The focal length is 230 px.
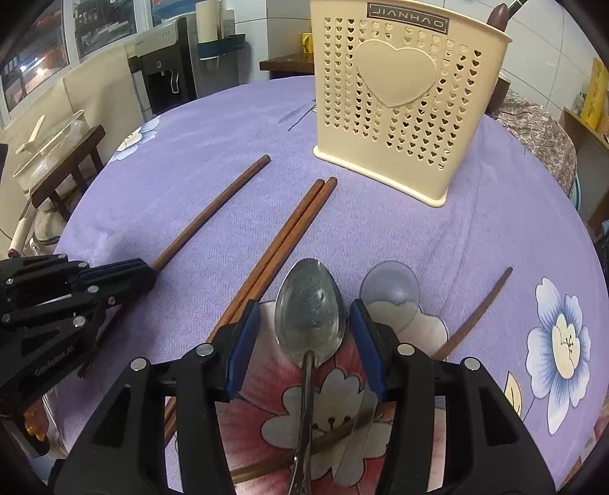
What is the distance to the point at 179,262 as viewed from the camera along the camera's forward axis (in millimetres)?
145

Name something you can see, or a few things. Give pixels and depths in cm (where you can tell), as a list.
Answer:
- clear plastic spoon (389, 286)
- metal spoon (311, 308): 10.6 cm
- cream perforated utensil holder (402, 99): 12.8 cm

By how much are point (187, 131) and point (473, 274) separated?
14.08 inches

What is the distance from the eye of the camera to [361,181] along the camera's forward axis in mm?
193

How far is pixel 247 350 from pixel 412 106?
0.179 meters

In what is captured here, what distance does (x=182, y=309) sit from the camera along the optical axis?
125mm

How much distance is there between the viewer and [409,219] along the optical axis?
0.167 metres

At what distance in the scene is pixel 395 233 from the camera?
15.9cm

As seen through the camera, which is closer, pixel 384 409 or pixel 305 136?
pixel 384 409

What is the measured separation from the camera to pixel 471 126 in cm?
11.2

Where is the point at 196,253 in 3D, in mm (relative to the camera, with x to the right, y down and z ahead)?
(-75, 6, 149)

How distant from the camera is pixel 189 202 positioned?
17.9 cm

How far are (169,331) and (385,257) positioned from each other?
0.143 m

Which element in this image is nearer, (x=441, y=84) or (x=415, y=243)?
(x=441, y=84)

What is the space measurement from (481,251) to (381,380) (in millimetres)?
150

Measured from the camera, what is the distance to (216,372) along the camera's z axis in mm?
68

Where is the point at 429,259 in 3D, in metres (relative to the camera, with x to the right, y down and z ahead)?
(0.086, 0.010, 0.146)

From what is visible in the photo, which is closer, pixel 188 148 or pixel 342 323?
pixel 342 323
